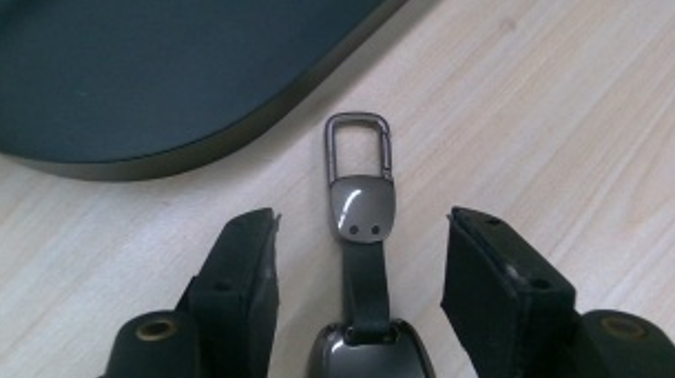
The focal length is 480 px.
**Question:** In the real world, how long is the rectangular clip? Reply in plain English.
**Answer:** My estimate is 4 cm.

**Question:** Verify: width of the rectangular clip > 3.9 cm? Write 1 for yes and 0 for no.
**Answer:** 0

